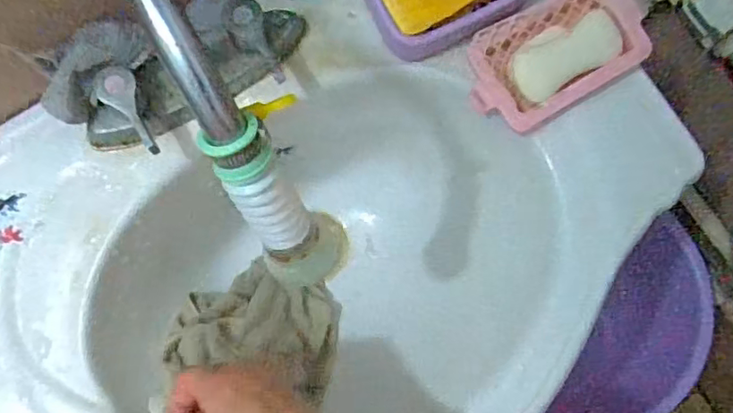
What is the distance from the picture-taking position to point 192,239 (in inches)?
20.43

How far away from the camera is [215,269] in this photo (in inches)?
21.50

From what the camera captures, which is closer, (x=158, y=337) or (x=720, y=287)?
(x=158, y=337)

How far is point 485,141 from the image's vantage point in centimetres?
52.2

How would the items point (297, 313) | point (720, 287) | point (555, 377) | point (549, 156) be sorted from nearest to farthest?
point (555, 377) < point (549, 156) < point (297, 313) < point (720, 287)

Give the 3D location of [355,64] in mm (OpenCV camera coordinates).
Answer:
(-8, -116, 496)

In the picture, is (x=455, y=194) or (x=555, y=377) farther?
(x=455, y=194)

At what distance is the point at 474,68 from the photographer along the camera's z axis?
466 mm

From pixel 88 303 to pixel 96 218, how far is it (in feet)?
0.211

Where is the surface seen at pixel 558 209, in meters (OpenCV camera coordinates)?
(0.157, 0.003, 0.475)

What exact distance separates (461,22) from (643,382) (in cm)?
72.1

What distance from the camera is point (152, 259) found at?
487 mm

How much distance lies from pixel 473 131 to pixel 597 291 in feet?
0.575

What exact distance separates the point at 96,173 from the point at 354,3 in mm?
240

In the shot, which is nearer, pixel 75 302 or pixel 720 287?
pixel 75 302

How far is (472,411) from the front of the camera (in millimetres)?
431

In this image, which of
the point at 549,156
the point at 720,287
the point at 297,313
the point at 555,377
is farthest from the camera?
the point at 720,287

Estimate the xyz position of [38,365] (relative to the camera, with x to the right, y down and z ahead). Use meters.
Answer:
(-0.242, 0.118, 0.430)

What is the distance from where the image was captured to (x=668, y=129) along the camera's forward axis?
0.464 metres

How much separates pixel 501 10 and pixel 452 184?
160mm

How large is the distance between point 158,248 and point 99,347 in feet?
0.297

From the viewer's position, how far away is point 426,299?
0.571 m

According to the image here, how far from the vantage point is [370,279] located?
59.2cm
